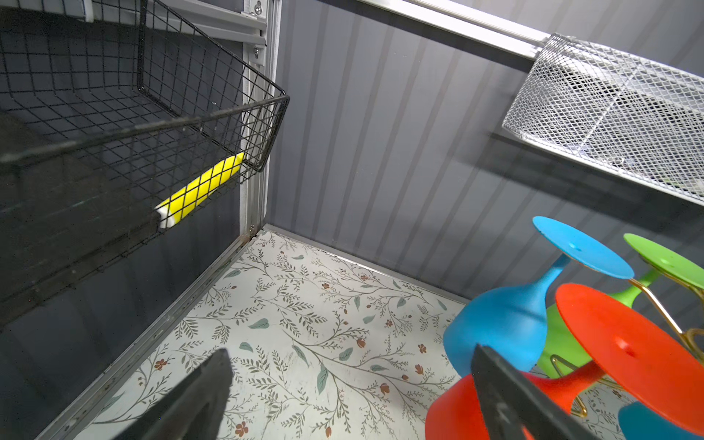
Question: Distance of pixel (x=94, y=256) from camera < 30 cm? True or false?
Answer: true

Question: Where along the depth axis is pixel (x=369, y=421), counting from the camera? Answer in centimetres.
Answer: ~34 cm

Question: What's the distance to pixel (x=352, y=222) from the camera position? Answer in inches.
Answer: ~23 in

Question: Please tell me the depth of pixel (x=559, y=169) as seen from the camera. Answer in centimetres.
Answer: ~44 cm

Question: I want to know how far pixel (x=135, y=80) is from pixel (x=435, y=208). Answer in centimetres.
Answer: ~50 cm

